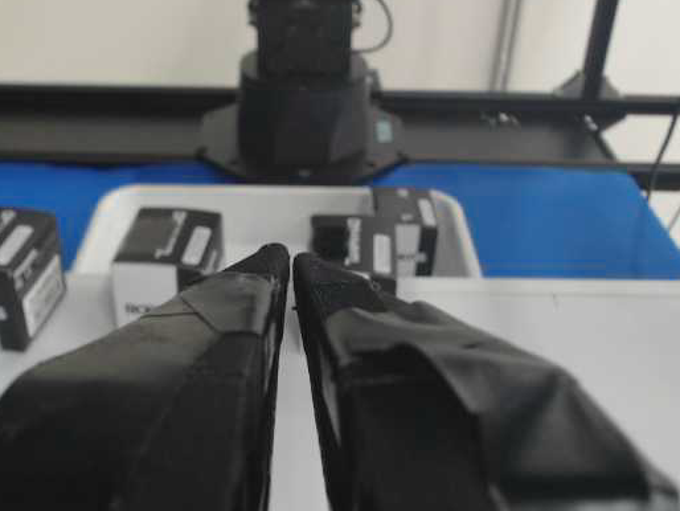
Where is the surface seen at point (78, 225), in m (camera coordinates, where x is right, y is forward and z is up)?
(-0.220, 0.703, 0.025)

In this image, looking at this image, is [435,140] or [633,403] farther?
[435,140]

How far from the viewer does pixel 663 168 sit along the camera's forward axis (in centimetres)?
82.9

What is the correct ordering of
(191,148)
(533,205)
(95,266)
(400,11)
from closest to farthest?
(95,266)
(533,205)
(191,148)
(400,11)

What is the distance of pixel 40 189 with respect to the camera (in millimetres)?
756

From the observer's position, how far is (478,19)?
1508 millimetres

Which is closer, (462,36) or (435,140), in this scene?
(435,140)

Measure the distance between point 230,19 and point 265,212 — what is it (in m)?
0.87

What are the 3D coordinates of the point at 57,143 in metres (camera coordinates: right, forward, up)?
(-0.286, 0.842, 0.113)

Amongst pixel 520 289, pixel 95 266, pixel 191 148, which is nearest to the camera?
pixel 520 289

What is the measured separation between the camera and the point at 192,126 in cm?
89.3

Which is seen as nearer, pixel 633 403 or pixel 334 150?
pixel 633 403

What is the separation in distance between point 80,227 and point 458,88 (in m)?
1.03

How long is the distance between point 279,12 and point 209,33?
78.6 cm

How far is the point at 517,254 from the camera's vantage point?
0.69 metres

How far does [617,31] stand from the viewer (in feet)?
5.08

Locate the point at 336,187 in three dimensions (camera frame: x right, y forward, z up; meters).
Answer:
(-0.003, 0.706, 0.057)

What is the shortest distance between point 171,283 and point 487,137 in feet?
1.81

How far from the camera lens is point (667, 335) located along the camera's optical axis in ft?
1.60

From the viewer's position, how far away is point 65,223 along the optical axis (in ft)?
2.32

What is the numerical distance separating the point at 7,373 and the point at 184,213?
12.6cm

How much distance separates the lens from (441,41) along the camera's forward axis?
153.0 cm

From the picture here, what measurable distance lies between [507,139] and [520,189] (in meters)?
0.13
